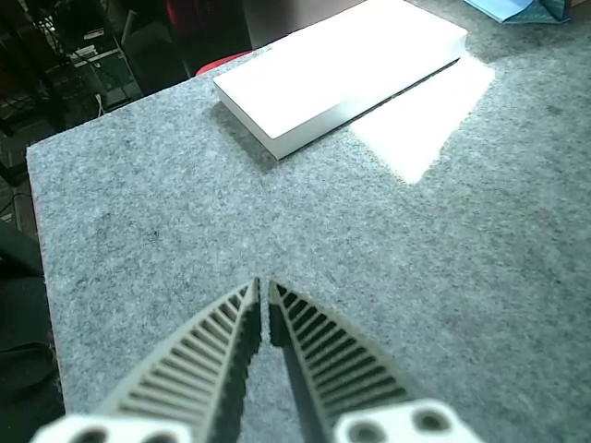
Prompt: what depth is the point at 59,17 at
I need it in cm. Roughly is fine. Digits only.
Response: 120

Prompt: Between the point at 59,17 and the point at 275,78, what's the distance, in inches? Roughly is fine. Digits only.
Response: 47

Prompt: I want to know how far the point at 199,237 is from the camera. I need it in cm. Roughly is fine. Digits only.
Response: 28

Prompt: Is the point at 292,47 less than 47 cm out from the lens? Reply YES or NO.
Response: YES

